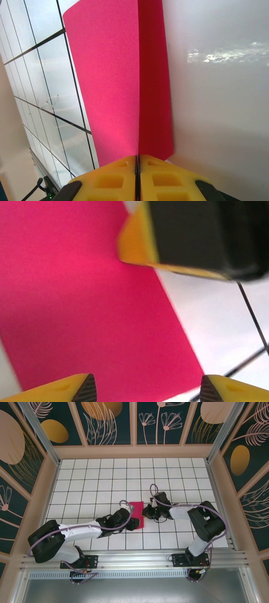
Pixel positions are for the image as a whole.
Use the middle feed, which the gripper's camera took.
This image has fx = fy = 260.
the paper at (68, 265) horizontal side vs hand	left
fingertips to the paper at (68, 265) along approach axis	82 mm
